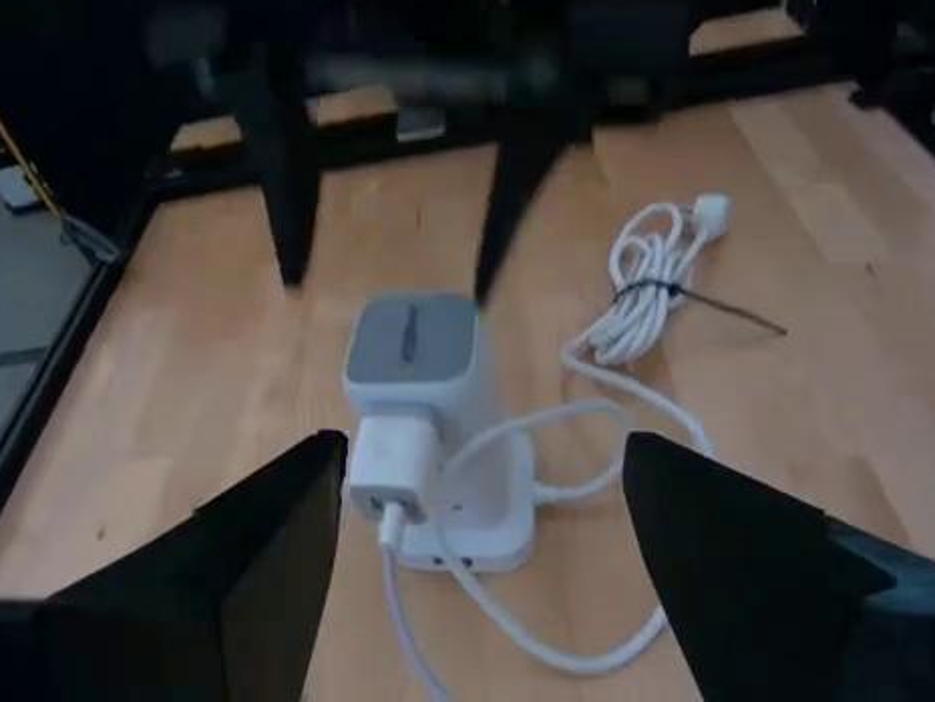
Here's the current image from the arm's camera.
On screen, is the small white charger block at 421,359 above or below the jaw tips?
In the photo, the small white charger block at 421,359 is above the jaw tips.
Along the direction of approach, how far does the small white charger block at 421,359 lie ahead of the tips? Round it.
The small white charger block at 421,359 is 16 cm ahead.
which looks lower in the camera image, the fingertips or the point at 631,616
In the camera image, the point at 631,616 appears lower than the fingertips.
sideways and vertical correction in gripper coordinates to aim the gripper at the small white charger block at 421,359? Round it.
The in-plane displacement from the gripper axis to the small white charger block at 421,359 amounts to 1 cm left and 4 cm down.
